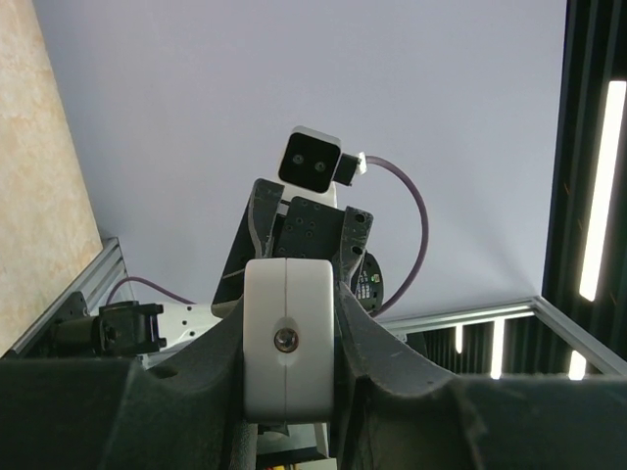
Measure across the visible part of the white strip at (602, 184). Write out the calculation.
Physical size ≈ 118.1 cm
Edge pixels: (586, 297), (618, 81)
Size in pixels = √((618 - 586)² + (297 - 81)²) = 218 px
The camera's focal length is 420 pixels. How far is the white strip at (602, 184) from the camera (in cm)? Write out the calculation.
Depth = focal length × physical size / size in pixels = 420 × 118.1 / 218 = 227.5 cm
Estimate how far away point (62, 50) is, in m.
0.74
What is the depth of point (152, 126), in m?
0.80
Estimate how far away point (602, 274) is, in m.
2.33
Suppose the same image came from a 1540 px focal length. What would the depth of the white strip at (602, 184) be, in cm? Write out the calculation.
Depth = focal length × physical size / size in pixels = 1540 × 118.1 / 218 = 834.3 cm
